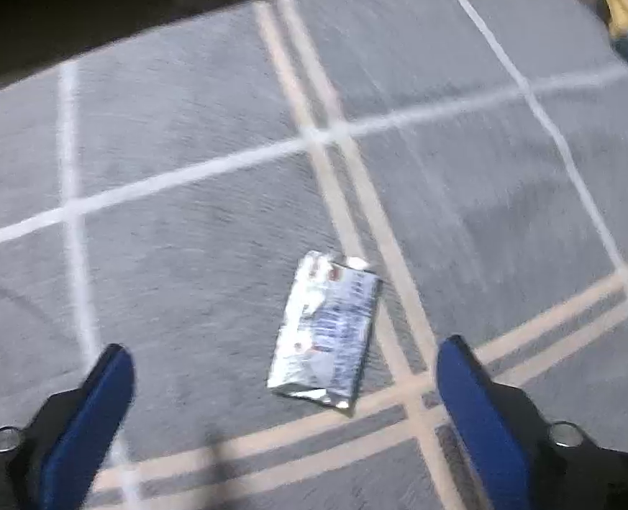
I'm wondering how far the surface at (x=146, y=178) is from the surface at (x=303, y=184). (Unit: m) 0.071m.
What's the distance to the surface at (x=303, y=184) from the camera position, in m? 0.192m.
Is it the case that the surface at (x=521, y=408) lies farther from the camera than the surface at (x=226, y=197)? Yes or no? No.
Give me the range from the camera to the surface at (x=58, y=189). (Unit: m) 0.181m.
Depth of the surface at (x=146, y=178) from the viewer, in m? 0.187m.
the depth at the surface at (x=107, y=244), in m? 0.175m.
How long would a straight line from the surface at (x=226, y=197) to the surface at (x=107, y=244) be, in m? 0.056m.
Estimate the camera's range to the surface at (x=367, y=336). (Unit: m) 0.167m.
